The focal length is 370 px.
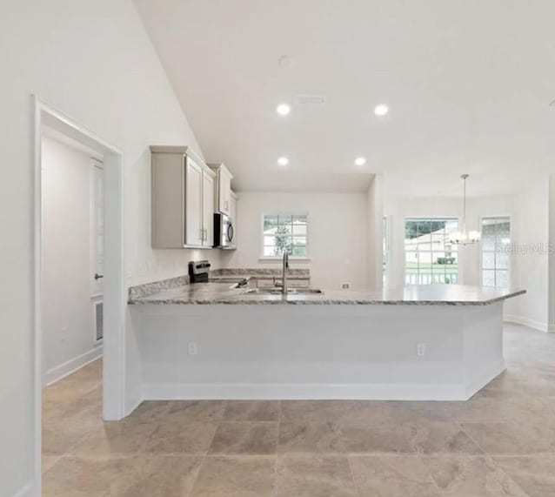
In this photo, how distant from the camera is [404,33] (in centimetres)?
334

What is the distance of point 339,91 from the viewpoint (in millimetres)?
4070

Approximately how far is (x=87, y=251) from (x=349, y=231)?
4.36m

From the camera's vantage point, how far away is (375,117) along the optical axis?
452cm

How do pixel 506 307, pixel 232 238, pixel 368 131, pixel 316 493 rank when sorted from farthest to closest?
1. pixel 506 307
2. pixel 232 238
3. pixel 368 131
4. pixel 316 493

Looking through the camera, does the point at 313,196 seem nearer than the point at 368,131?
No

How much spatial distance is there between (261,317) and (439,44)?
2.99 m

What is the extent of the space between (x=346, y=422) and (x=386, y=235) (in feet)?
17.9

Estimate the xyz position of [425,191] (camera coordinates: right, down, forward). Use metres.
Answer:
(2.83, -1.10, 7.11)

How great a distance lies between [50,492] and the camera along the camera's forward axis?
211 centimetres

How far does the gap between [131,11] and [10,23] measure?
1.57m

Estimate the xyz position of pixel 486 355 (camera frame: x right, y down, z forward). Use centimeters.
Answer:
(213, 109, 380)

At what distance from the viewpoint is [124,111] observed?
3.02m

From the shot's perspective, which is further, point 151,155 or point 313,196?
point 313,196

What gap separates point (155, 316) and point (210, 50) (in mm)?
2550

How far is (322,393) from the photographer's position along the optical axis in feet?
11.0

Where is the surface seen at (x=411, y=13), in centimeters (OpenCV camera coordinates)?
(112, -198, 314)

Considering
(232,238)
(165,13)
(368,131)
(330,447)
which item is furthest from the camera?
(232,238)

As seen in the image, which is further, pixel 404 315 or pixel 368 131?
pixel 368 131

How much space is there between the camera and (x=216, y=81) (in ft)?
13.0

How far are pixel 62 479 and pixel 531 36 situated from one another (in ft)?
16.3

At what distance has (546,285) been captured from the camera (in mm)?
6203

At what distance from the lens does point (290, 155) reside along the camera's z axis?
5504mm
